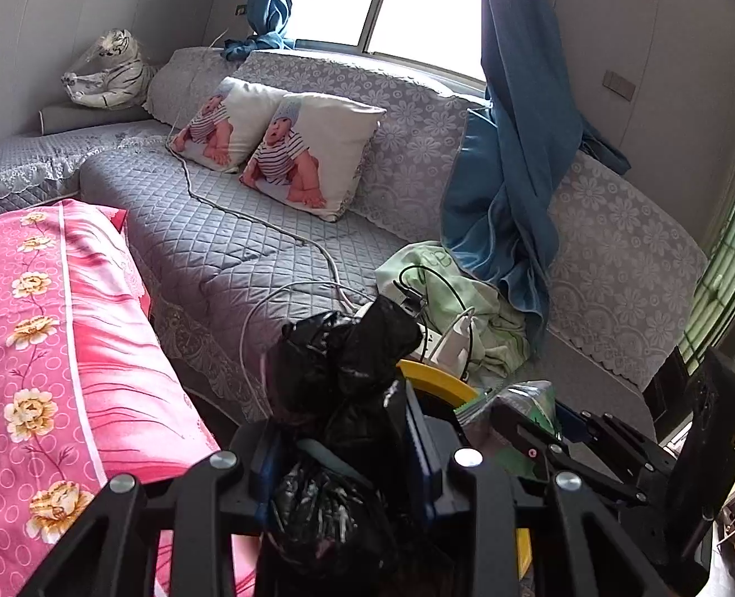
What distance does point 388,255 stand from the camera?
85.7 centimetres

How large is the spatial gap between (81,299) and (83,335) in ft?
0.199

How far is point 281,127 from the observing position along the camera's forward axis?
948 mm

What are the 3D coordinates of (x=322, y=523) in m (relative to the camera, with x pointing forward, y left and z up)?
(0.071, 0.010, -0.055)

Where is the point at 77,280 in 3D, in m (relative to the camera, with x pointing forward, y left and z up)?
(0.273, 0.314, 0.023)

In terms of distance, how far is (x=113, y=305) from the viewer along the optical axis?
29.8 centimetres

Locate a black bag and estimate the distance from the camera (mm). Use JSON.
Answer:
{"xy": [337, 376], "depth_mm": 97}

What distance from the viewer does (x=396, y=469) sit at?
9.3 cm

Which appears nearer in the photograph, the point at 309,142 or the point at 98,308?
the point at 98,308

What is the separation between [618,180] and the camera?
0.736 m

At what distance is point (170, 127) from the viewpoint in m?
1.415

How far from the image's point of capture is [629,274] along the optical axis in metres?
0.712

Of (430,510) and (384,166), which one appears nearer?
(430,510)

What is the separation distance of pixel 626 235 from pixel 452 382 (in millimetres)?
753

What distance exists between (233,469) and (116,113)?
2.202 metres

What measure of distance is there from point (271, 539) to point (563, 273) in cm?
91.7

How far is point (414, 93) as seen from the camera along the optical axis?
0.958 meters

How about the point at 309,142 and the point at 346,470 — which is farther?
the point at 309,142
